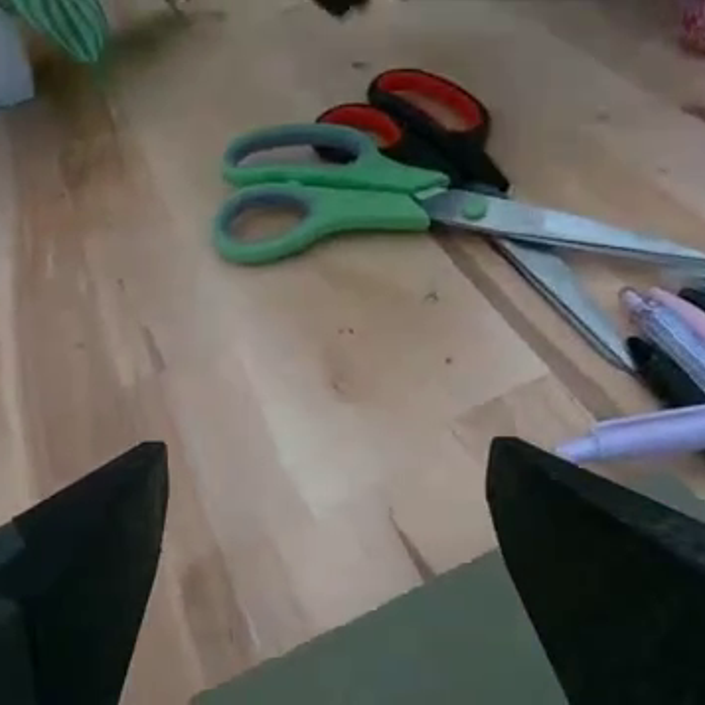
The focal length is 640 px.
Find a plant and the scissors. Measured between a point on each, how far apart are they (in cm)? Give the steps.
Plant: pixel (76, 24), depth ≈ 32.4 cm
Scissors: pixel (374, 192), depth ≈ 26.0 cm
Gap across the image ≈ 17.4 cm
Depth gap = 32.4 - 26.0 = 6.4 cm
Straight-line distance = √(gap across the image² + depth gap²) = √(17.4² + 6.4²) = 18.5 cm
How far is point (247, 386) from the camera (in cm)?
22.7
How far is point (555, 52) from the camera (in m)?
0.326
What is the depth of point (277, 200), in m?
0.277
